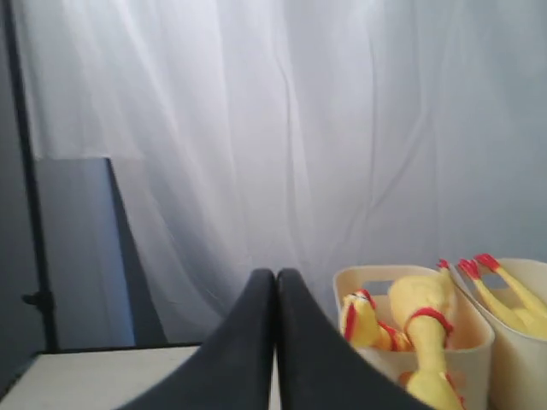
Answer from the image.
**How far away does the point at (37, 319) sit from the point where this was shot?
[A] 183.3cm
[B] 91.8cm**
B

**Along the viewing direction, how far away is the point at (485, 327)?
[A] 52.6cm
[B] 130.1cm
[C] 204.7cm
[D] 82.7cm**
A

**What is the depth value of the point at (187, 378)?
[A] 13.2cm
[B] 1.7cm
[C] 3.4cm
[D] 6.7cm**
D

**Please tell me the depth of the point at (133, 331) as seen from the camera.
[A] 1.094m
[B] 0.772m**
A

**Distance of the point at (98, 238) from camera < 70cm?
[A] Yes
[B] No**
B

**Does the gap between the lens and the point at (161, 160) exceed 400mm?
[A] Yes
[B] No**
A

